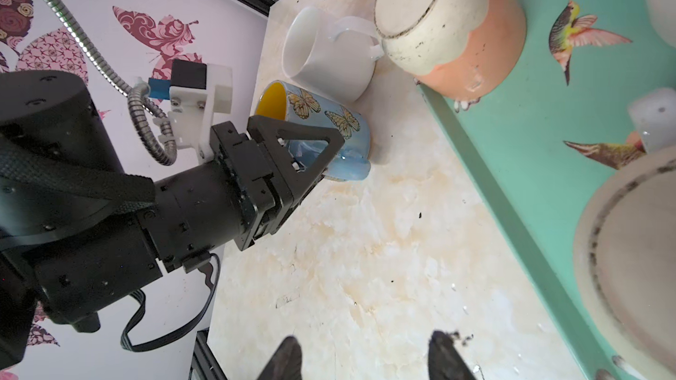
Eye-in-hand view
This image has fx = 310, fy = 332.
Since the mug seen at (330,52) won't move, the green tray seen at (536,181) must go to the left in the image to meet it.
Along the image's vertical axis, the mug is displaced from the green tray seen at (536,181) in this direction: up.
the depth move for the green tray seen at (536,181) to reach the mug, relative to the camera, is farther
